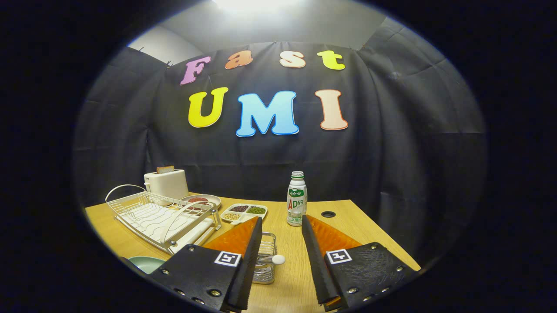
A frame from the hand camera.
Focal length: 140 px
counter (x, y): x=287, y=243
